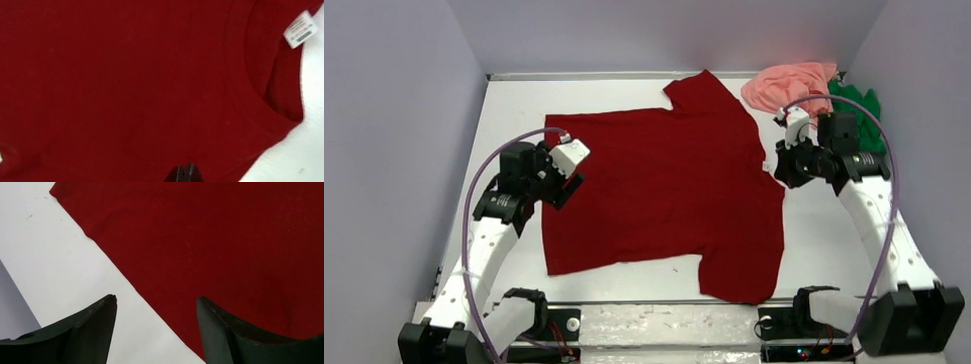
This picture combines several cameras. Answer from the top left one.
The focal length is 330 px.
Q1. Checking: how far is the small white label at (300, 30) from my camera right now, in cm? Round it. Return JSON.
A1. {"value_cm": 28}

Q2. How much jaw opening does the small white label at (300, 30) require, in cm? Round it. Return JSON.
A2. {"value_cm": 2}

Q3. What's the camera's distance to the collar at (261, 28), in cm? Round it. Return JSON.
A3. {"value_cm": 29}

